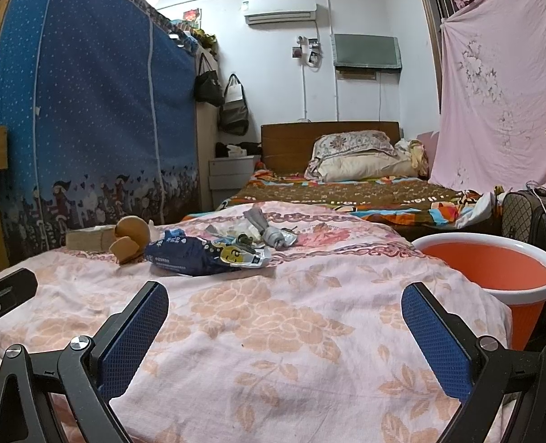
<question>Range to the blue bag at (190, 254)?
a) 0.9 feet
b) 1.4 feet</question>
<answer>a)</answer>
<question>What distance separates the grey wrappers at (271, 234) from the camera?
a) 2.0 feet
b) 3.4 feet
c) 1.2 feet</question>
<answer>c)</answer>
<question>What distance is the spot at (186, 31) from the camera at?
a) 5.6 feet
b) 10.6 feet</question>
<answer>a)</answer>
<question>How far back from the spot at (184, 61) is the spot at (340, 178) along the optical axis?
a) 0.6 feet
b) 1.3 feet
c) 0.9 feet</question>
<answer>b)</answer>
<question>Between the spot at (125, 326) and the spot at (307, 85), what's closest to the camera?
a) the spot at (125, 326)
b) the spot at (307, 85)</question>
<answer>a)</answer>
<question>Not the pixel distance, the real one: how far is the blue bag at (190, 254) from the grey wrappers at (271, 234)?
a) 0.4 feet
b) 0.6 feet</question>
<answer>a)</answer>
